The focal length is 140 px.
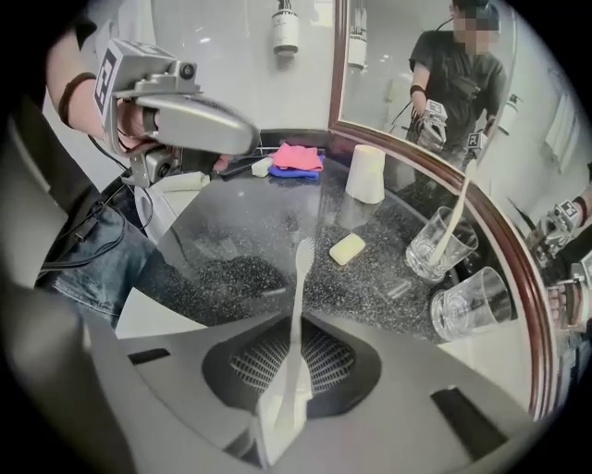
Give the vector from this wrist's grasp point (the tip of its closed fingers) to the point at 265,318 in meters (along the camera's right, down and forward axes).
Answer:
(-0.016, 0.005, -0.014)

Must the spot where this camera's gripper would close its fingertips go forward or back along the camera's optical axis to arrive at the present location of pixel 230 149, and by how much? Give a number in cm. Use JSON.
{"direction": "back", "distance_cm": 2.1}

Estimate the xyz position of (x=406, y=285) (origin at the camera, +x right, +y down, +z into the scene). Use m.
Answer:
(0.165, 0.070, 0.174)

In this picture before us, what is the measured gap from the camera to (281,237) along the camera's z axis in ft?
0.763

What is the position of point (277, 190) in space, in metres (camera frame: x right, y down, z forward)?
(-0.049, -0.117, 0.320)

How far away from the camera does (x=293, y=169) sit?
13.83 inches

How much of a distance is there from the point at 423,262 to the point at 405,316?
0.289ft

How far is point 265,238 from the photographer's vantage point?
232 millimetres

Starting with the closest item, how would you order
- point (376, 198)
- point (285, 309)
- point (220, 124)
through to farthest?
point (220, 124) → point (285, 309) → point (376, 198)

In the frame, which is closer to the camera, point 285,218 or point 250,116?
point 285,218

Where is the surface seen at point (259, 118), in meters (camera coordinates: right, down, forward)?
(-0.127, -0.401, 0.370)

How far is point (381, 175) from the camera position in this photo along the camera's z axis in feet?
0.809

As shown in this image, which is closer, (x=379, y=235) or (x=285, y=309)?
(x=285, y=309)

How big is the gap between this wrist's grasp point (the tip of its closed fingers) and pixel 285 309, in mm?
67

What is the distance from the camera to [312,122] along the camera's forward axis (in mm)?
363

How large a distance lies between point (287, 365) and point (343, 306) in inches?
3.82

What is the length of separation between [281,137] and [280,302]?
49.0 centimetres

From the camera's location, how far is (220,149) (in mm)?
84

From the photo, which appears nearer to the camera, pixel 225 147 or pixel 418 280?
pixel 225 147

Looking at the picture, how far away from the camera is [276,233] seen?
0.781ft

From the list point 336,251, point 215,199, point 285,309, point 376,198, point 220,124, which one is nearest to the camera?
point 220,124

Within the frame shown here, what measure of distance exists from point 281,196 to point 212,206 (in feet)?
0.539

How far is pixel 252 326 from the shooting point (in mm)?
76

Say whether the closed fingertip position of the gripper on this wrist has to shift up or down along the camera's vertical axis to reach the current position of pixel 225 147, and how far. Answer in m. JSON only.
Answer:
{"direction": "up", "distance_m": 0.120}

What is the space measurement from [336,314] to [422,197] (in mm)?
311

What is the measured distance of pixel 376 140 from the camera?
27.2cm

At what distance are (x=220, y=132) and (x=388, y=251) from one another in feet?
0.872
